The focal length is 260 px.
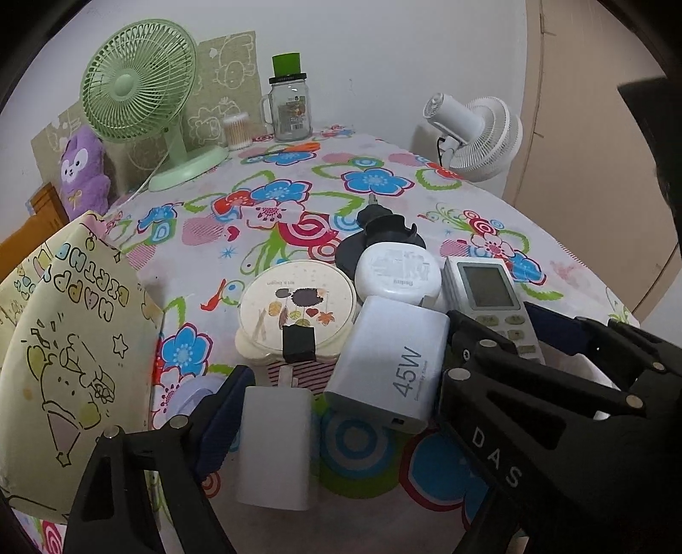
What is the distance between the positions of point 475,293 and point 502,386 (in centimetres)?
8.6

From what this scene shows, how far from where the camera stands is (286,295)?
157 mm

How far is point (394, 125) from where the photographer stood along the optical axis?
2.093 feet

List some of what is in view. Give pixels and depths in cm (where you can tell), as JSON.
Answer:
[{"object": "yellow gift bag", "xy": [64, 362]}, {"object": "rounded white adapter", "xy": [399, 273], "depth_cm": 14.8}, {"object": "green fan", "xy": [137, 85]}, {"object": "round lidded tin", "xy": [296, 303], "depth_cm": 15.3}, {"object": "white fan", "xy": [478, 128], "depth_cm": 52.3}, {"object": "glass jar", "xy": [290, 111]}]

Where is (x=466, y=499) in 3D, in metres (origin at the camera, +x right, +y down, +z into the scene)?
(0.056, 0.091, 0.082)

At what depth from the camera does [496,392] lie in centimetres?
6.2

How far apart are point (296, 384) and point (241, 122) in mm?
517

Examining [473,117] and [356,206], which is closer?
[356,206]

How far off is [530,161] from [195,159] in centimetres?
121.4

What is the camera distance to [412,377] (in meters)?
0.102

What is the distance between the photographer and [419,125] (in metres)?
0.667

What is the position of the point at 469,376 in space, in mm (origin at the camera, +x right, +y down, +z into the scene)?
(39, 24, 72)

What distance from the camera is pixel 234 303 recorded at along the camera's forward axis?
167 millimetres

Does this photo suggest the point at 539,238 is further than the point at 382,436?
Yes

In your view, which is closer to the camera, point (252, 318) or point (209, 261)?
point (252, 318)

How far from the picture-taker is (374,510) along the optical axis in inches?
3.34

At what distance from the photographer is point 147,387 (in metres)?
0.117

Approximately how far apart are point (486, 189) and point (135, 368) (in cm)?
129.3
